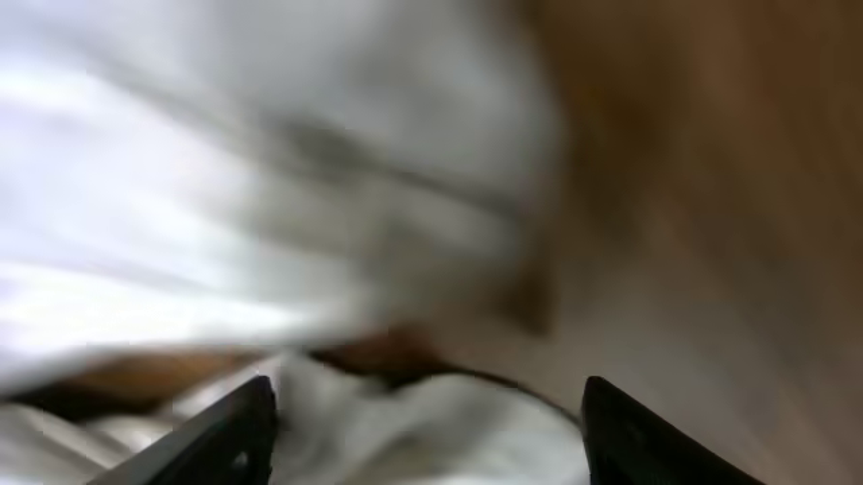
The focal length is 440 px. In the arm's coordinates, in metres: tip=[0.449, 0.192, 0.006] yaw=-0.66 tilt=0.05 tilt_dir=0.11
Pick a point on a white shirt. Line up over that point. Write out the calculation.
White shirt: pixel (202, 175)
Where the gripper would land: (426, 357)
Gap right in the image: about -0.044 m
Gap up in the image: about 0.047 m
Image right, in the arm's axes = (cos(yaw), sin(yaw)) = (cos(-0.66), sin(-0.66)) = (0.790, -0.613)
Image up, in the arm's axes = (-sin(yaw), cos(yaw)) = (0.613, 0.790)
Move = gap right * image right + gap up * image up = -0.044 * (0.790, -0.613) + 0.047 * (0.613, 0.790) = (-0.006, 0.064) m
New position = tip + move = (0.449, 0.192) + (-0.006, 0.064) = (0.443, 0.256) m
Length of the move = sqrt((-0.006)^2 + 0.064^2) = 0.064 m
Lined up before the move (within 0.02 m)? 0.064 >= 0.02, so no
